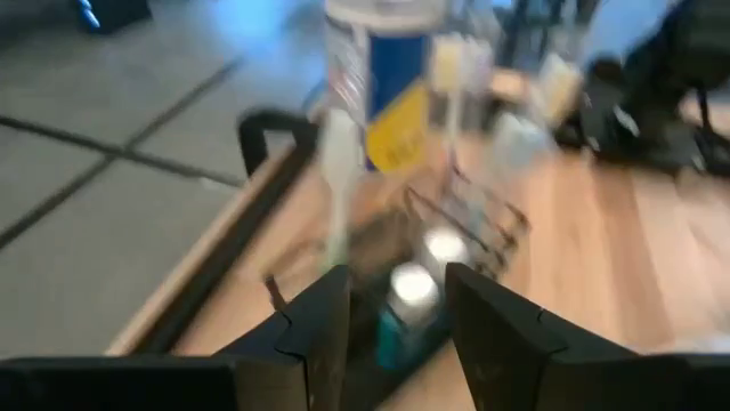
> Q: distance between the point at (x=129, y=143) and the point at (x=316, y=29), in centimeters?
163.9 centimeters
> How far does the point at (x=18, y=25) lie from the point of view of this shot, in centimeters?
272.4 centimeters
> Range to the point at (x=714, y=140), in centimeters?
43.1 centimeters
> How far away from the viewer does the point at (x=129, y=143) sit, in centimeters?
179.8 centimeters
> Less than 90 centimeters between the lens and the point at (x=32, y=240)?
no
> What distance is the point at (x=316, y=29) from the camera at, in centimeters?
279.3 centimeters
